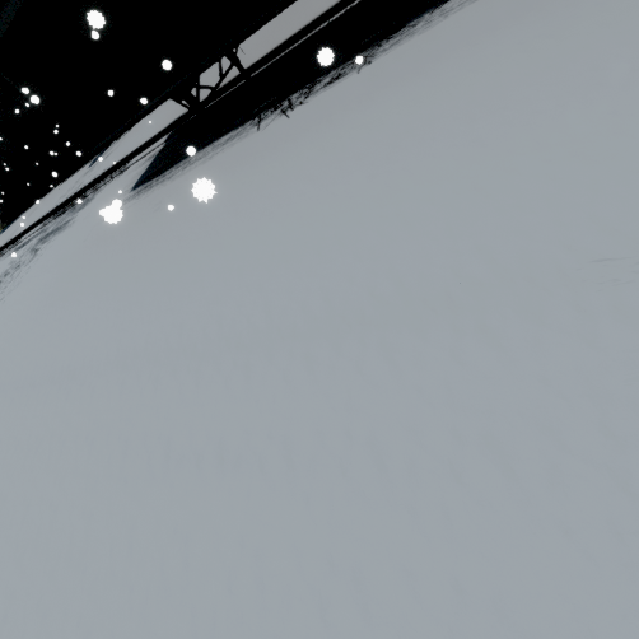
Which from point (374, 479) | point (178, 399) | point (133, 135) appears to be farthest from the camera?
point (133, 135)

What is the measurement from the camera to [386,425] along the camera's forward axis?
241 centimetres

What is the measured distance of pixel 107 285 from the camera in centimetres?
688

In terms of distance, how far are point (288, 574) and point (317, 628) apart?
0.96 ft

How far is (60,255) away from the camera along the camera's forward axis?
10883 millimetres

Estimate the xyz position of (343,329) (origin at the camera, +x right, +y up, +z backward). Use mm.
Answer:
(169, -59, -3034)

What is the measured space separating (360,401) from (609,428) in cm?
124

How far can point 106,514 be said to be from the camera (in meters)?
3.40

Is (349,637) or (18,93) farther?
(18,93)

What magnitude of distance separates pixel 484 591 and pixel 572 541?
40 centimetres

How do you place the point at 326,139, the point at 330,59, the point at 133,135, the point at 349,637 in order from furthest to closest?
the point at 133,135
the point at 326,139
the point at 330,59
the point at 349,637

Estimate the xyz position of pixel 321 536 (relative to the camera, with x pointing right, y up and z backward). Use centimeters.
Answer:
(0, -114, -228)

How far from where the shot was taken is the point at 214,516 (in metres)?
2.77

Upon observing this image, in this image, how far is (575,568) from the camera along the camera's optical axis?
1.64m

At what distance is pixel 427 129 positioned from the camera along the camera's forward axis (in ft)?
12.8

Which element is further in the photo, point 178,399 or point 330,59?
point 178,399

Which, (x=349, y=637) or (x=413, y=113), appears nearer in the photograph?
(x=349, y=637)

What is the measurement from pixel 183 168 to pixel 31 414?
560 centimetres

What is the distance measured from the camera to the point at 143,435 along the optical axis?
12.3ft

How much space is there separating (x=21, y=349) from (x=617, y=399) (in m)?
9.12

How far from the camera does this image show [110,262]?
7613mm

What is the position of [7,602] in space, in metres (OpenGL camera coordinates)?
(-2.58, -2.32, -3.49)

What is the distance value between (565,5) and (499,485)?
4455 millimetres
